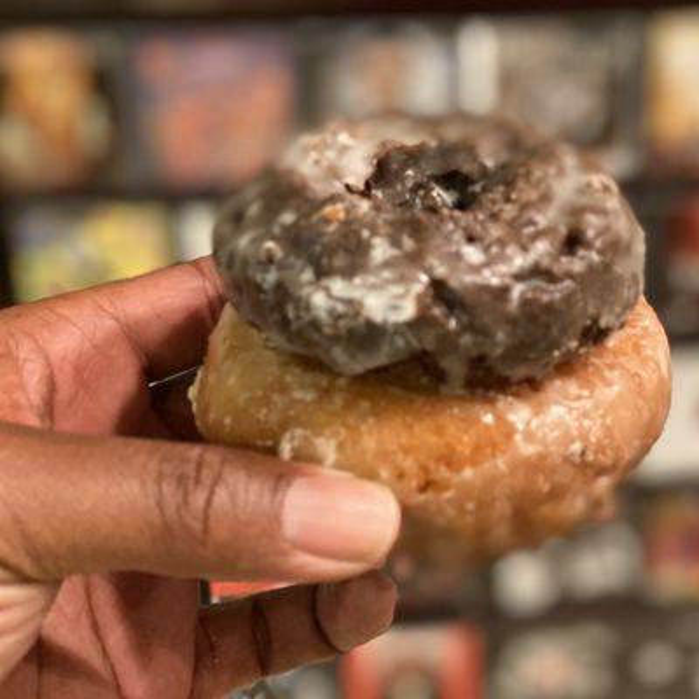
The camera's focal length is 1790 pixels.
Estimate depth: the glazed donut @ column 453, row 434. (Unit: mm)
326 mm
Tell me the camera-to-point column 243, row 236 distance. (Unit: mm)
318 mm
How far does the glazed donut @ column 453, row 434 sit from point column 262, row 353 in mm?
42 mm
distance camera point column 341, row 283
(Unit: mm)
310 mm
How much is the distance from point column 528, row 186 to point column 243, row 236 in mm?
52 mm
